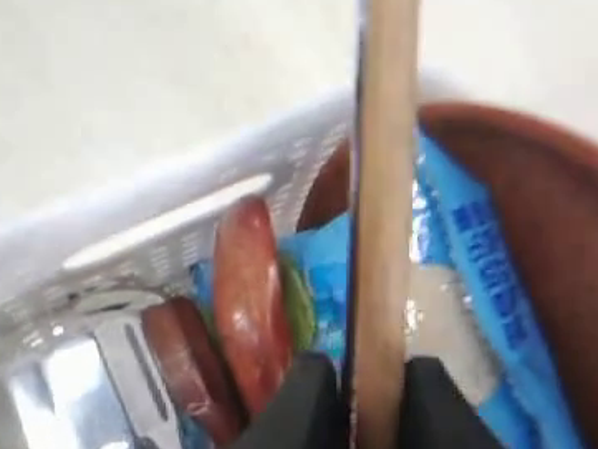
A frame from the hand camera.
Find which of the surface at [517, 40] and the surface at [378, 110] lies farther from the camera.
the surface at [517, 40]
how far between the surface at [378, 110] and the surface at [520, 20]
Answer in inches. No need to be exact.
8 inches
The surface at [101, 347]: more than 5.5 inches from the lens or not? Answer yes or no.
yes
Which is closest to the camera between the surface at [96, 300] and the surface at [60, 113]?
the surface at [96, 300]
